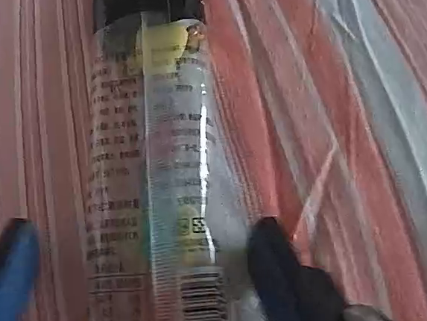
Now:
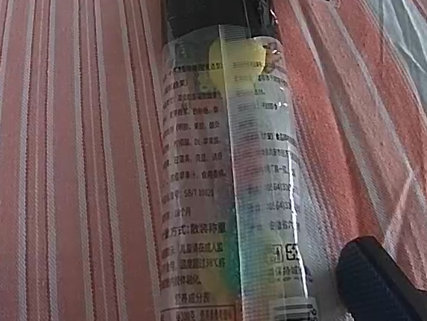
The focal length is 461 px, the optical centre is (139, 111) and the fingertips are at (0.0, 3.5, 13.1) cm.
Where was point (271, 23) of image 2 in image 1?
[195, 5]
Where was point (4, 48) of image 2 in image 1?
out of view
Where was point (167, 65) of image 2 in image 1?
[94, 53]
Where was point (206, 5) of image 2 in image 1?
out of view
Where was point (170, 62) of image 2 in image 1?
[96, 50]
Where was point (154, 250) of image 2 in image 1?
[84, 225]
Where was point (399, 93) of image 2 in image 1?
[328, 64]
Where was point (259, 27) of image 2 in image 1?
[181, 11]
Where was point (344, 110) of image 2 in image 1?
[269, 84]
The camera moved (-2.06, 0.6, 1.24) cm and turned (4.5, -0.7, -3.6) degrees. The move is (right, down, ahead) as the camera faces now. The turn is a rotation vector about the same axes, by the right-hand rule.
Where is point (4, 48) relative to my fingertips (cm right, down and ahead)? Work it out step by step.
In image 1: out of view, so can't triangulate
Estimated depth ≈ 15.5 cm
Right of the camera ≈ -4.7 cm
Down from the camera ≈ -2.2 cm
From the fingertips = (right, down, depth) − fingertips = (-4.7, -2.2, 15.5) − (0.0, 3.5, 13.1) = (-4.7, -5.7, 2.4) cm
Would closing now pinch that exact spot? no
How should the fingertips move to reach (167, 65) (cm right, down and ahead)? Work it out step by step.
In image 1: (94, 53)
Lens distortion: small
Corrected for the turn = (94, 53) rotated by (-4.5, 0.7, 3.6) degrees = (103, 87)
Shift in x = 103 − 167 = -64 px
Pixels from centre = 103 − 139 = -36 px
Depth = (focal length × move right − pixels from centre × move ahead) / shift = (461 × (-2.06) − (-36) × 1.24) / (-64) = (-949.66 − (-44.64)) / (-64) = -905.02 / (-64) = 14.1 cm
Right of the camera = (x − centre x) × depth / focal length = (167 − 139) × 14.1 / 461 = 0.9 cm
Down from the camera = (y − centre y) × depth / focal length = (65 − 111) × 14.1 / 461 = -1.4 cm
From the fingertips = (right, down, depth) − fingertips = (0.9, -1.4, 14.1) − (0.0, 3.5, 13.1) = (0.9, -4.9, 1.0) cm
Would closing now pinch that exact spot? no
